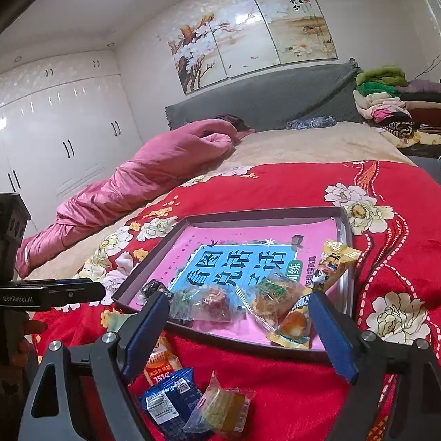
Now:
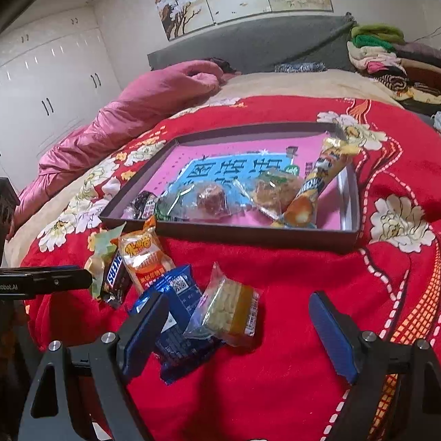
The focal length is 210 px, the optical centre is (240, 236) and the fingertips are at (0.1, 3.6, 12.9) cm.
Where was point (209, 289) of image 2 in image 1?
[208, 391]
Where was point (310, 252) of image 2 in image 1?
[301, 364]
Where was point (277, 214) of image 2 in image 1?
[273, 325]
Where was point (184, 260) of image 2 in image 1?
[188, 359]
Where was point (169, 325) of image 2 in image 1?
[172, 416]
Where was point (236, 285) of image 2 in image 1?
[229, 395]
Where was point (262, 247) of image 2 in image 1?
[258, 355]
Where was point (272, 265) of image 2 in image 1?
[265, 374]
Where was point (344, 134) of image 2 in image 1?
[350, 219]
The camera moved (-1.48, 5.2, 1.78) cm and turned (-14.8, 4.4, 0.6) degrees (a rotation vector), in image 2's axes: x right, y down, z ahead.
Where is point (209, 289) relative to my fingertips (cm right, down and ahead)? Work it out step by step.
Same point in image 1: (208, 391)
Lens distortion: too large to triangulate
Depth ≈ 13.8 cm
Right of the camera = (x − centre x) × depth ÷ focal length = (209 − 240) × 13.8 ÷ 210 = -2.0 cm
Down from the camera = (y − centre y) × depth ÷ focal length = (289 − 236) × 13.8 ÷ 210 = 3.5 cm
From the fingertips = (right, down, depth) − fingertips = (-2.0, 3.5, 13.8) − (0.1, 3.6, 12.9) = (-2.1, -0.1, 0.9) cm
Would closing now pinch that exact spot? maybe
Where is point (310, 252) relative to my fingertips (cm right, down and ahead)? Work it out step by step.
Same point in image 1: (301, 364)
Lens distortion: too large to triangulate
Depth ≈ 15.2 cm
Right of the camera ≈ 5.3 cm
Down from the camera ≈ 1.2 cm
From the fingertips = (right, down, depth) − fingertips = (5.3, 1.2, 15.2) − (0.1, 3.6, 12.9) = (5.2, -2.4, 2.3) cm
Would closing now pinch that exact spot? no
